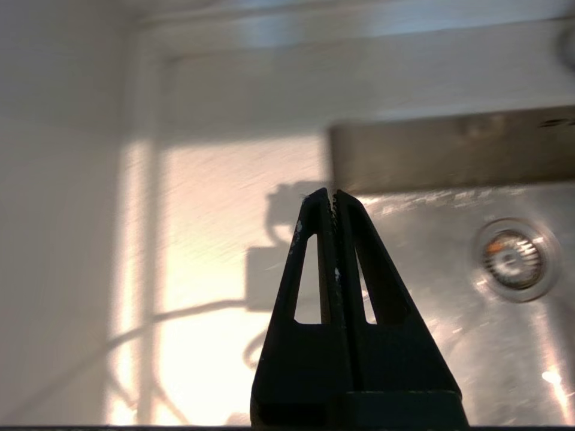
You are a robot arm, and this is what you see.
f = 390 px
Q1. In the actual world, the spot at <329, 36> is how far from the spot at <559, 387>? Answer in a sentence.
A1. The estimated distance from the spot at <559, 387> to the spot at <329, 36> is 51.4 centimetres.

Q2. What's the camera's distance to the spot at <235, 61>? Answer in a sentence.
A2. The camera is separated from the spot at <235, 61> by 42.3 centimetres.

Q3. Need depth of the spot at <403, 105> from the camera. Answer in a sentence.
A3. The z-distance from the camera to the spot at <403, 105> is 38.2 centimetres.

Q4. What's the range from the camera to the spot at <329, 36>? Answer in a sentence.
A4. Seen from the camera, the spot at <329, 36> lies at a depth of 41.2 centimetres.

